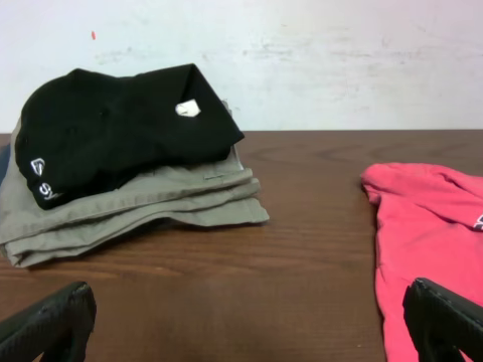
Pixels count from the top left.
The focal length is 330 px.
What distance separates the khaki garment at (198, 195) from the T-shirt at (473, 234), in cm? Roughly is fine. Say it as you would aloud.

Thirty-one centimetres.

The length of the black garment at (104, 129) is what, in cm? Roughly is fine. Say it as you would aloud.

Twenty-three centimetres.

